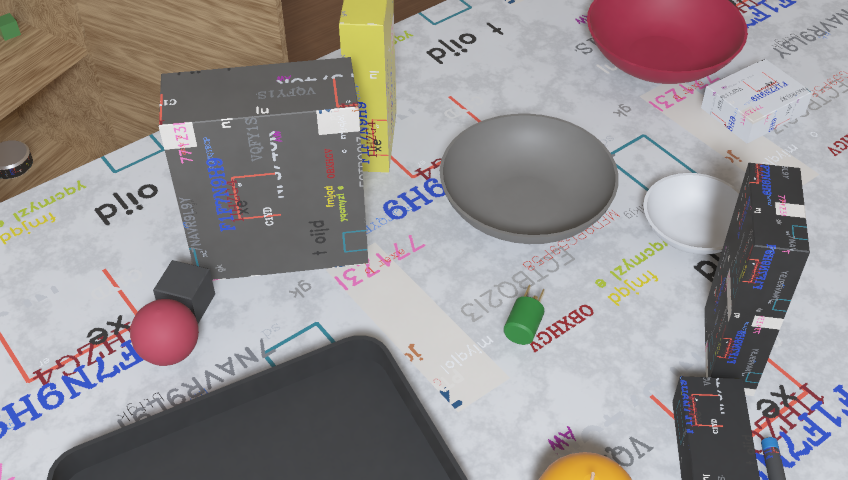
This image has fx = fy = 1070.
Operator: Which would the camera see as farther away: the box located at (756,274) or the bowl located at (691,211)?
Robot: bowl
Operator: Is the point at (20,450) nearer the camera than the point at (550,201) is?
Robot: Yes.
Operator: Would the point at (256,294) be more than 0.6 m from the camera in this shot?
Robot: Yes.
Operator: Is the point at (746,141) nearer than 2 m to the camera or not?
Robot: Yes.
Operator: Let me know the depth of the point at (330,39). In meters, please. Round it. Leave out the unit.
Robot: 2.46
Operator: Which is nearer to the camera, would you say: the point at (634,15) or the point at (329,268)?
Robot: point at (329,268)
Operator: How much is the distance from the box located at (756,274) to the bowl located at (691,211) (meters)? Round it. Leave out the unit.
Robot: 0.25
